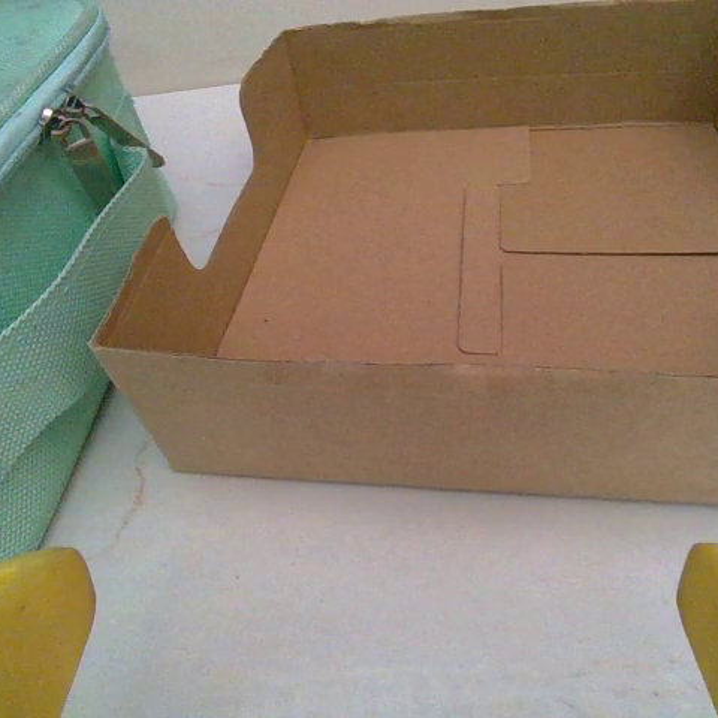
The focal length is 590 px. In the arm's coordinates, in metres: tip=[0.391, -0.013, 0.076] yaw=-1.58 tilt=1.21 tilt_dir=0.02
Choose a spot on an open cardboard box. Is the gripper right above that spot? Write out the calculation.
Open cardboard box: at (522, 284)
Where the gripper would land: (408, 686)
Error right in the image ≈ 0.050 m
Error up in the image ≈ 0.132 m
Image right, in the arm's axes = (cos(yaw), sin(yaw)) = (cos(-1.58), sin(-1.58)) = (-0.009, -1.000)
Image up, in the arm's axes = (-sin(yaw), cos(yaw)) = (1.000, -0.009)
Move = error right * image right + error up * image up = 0.050 * (-0.009, -1.000) + 0.132 * (1.000, -0.009) = (0.132, -0.051) m
Target = tip + move = (0.391, -0.013) + (0.132, -0.051) = (0.523, -0.064) m
Length of the move = sqrt(0.132^2 + (-0.051)^2) = 0.142 m
Lined up (within 0.02 m)? 0.142 >= 0.02, so no
